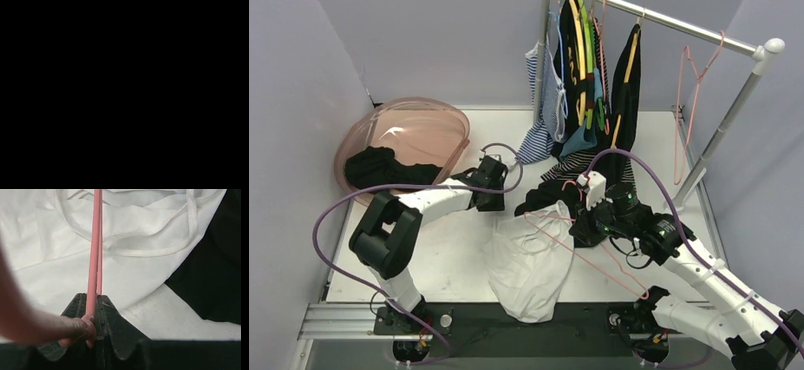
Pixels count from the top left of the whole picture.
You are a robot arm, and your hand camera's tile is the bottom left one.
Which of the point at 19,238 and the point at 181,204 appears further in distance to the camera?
the point at 19,238

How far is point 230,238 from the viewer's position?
25.7 centimetres

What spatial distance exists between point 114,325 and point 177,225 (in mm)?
203

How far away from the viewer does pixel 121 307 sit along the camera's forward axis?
303mm

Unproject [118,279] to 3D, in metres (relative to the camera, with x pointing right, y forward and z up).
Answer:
(-0.002, 0.301, 0.000)

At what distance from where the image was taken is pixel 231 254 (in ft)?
0.877

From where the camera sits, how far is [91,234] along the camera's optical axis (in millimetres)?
304

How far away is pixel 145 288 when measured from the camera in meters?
0.294

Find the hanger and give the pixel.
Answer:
[95, 202]

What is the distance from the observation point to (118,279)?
0.301 m

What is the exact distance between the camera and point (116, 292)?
302 millimetres

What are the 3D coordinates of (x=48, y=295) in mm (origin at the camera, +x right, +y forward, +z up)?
(-86, 310, -19)

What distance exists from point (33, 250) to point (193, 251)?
191mm

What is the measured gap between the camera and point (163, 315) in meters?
0.314

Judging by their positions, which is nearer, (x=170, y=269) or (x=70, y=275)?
(x=170, y=269)

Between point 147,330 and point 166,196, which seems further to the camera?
point 147,330

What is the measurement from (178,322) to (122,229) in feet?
0.401

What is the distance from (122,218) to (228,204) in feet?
0.347
